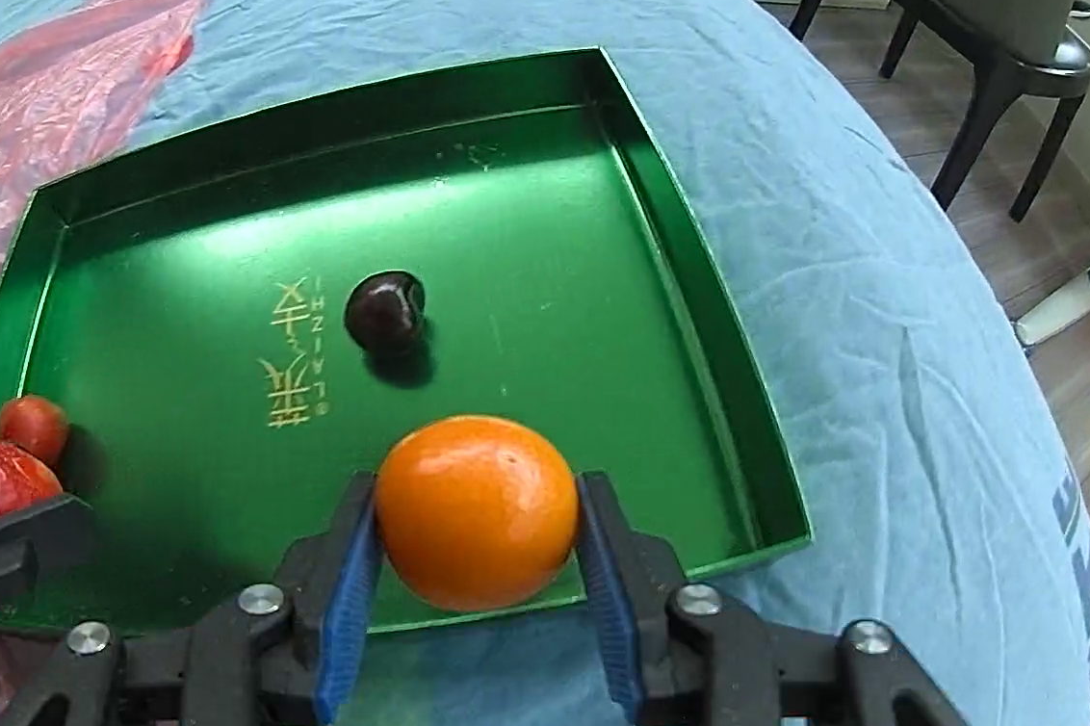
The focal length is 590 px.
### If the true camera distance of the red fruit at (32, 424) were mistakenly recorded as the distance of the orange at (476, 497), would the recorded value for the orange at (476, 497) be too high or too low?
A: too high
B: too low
A

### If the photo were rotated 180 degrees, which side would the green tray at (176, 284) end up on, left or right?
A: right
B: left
A

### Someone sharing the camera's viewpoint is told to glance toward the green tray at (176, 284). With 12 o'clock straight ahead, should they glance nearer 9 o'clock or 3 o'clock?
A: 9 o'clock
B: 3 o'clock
A

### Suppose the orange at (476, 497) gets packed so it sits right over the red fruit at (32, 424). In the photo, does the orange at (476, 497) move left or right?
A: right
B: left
B

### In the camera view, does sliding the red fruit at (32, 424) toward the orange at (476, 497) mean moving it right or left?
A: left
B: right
B

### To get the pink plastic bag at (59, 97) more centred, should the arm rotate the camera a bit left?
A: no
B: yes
B

